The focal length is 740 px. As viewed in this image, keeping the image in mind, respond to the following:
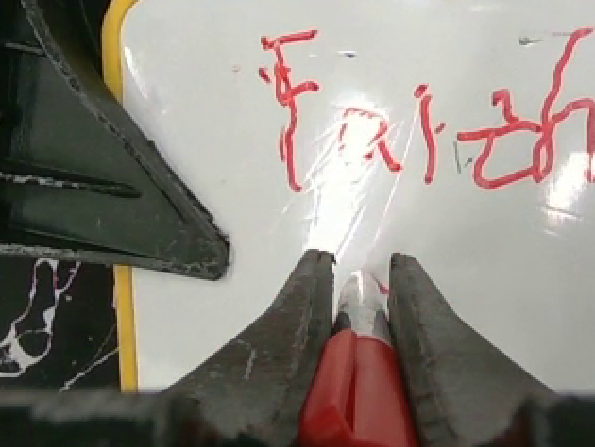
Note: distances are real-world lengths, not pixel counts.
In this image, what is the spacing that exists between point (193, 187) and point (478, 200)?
0.090 metres

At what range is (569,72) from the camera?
205mm

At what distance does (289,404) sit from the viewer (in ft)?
0.262

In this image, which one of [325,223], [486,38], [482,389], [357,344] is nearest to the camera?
[482,389]

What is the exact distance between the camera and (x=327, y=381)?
0.088m

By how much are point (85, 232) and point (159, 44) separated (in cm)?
6.4

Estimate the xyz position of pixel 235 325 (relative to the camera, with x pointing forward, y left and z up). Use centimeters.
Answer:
(24.9, 2.0, -3.3)

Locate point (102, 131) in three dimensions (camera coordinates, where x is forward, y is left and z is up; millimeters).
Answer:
(231, 59, 28)

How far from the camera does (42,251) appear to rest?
0.237m

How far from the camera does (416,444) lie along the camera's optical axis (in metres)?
0.075

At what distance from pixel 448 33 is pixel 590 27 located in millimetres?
40

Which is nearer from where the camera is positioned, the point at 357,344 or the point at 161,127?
the point at 357,344

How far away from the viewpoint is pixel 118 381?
0.348m

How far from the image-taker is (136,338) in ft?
0.852

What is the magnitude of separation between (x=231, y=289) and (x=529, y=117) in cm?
10.9

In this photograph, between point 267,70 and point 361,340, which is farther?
point 267,70

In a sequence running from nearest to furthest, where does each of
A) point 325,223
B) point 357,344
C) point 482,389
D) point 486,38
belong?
point 482,389 < point 357,344 < point 486,38 < point 325,223

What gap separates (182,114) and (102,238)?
47 mm

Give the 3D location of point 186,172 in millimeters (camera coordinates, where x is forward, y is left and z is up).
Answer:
(240, 35, 16)

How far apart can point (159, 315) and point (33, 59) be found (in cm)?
9.1

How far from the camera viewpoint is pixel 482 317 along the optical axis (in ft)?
0.744

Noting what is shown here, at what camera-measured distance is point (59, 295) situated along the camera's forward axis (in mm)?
376
